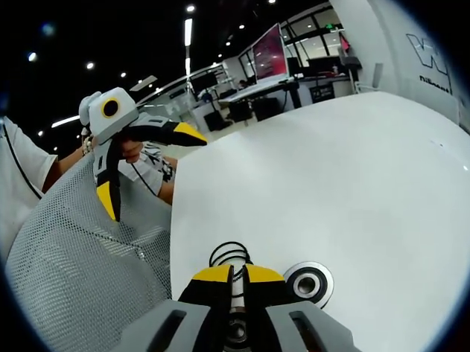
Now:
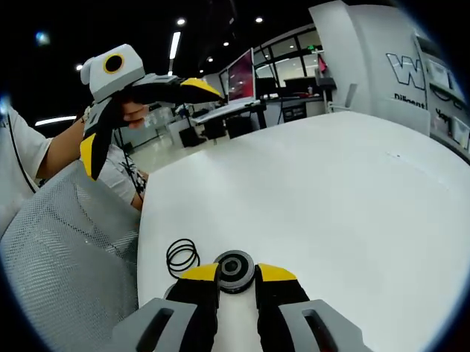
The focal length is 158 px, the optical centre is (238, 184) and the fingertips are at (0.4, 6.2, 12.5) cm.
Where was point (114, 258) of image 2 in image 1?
[140, 253]
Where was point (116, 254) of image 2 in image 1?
[143, 248]
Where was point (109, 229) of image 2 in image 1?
[134, 223]
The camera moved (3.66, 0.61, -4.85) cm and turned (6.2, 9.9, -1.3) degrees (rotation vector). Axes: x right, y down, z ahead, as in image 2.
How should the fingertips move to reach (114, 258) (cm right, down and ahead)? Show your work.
In image 1: (140, 253)
Lens distortion: too large to triangulate
Depth by eye ≈ 16.5 cm
Right of the camera ≈ -19.0 cm
Down from the camera ≈ 11.3 cm
From the fingertips = (right, down, depth) - fingertips = (-19.0, 11.3, 16.5) - (0.4, 6.2, 12.5) = (-19.4, 5.1, 4.0) cm
Between the fingers? no
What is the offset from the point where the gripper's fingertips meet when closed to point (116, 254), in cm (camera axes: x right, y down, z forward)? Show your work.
In image 1: (143, 248)
Lens distortion: too large to triangulate
Depth by eye ≈ 17.4 cm
Right of the camera ≈ -19.1 cm
Down from the camera ≈ 10.9 cm
From the fingertips = (right, down, depth) - fingertips = (-19.1, 10.9, 17.4) - (0.4, 6.2, 12.5) = (-19.5, 4.7, 4.9) cm
Between the fingers? no
